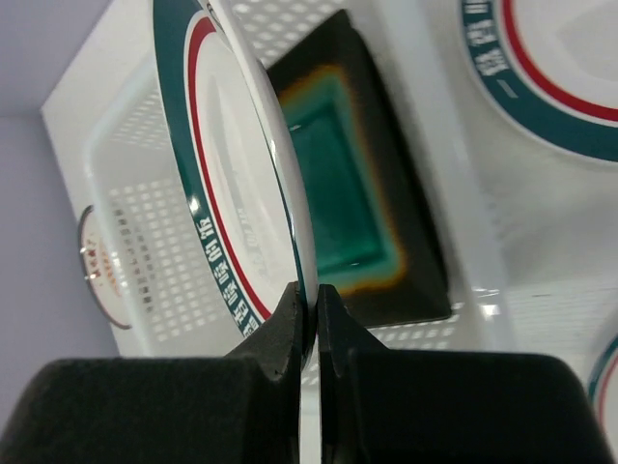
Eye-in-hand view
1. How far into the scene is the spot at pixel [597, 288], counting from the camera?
22.0 centimetres
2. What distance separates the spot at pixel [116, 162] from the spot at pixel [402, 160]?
28.8 centimetres
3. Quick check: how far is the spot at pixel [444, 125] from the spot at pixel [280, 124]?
17.3 centimetres
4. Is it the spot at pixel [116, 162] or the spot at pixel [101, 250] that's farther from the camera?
the spot at pixel [101, 250]
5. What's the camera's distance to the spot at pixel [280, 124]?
11.1 centimetres
